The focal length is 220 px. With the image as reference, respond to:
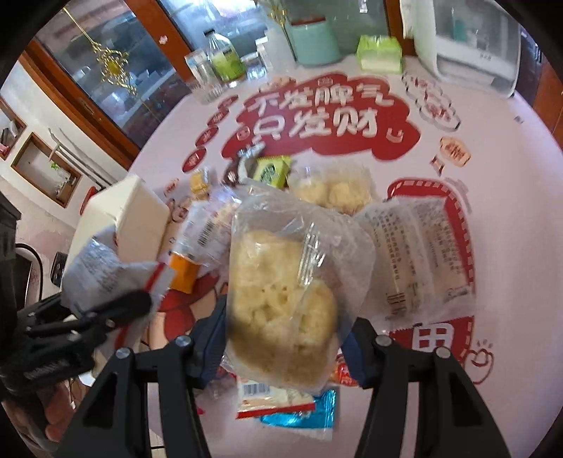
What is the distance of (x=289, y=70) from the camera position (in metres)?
0.424

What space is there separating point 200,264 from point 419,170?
0.925 feet

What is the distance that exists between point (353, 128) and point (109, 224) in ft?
1.718

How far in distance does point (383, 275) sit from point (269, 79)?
529mm

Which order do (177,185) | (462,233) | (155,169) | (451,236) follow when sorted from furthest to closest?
(155,169) > (177,185) > (462,233) > (451,236)

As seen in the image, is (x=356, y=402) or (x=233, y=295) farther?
(x=356, y=402)

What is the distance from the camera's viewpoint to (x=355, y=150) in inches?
9.95

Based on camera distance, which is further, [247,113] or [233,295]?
[247,113]

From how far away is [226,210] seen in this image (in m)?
0.231

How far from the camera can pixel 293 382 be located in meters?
0.086

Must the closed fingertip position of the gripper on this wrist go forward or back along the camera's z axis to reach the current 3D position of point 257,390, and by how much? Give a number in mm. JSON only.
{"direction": "forward", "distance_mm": 22}

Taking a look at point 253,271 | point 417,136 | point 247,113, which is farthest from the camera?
point 247,113

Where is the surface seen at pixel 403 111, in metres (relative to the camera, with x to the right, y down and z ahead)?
(0.194, -0.211, 0.258)

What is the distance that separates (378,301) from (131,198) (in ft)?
1.000

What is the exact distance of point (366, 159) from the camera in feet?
0.794

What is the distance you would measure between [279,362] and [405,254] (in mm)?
120

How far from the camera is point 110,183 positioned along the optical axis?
44.32 inches

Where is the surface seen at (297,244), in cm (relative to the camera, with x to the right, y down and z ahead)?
(0.6, 0.1, 8.6)

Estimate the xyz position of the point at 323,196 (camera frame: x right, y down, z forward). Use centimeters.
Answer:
(4.1, -4.6, 20.7)

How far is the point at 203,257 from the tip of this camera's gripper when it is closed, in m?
0.131

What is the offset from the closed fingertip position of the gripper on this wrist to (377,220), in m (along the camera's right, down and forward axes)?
(0.076, -0.055, 0.034)

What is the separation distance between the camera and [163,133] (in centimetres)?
49.9

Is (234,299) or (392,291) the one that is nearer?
(234,299)

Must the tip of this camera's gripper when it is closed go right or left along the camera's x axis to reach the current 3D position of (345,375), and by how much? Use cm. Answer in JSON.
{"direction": "right", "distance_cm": 4.9}

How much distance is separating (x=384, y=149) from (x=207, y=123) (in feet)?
1.259

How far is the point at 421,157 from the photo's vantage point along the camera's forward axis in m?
0.218

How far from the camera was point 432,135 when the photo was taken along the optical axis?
0.738 ft
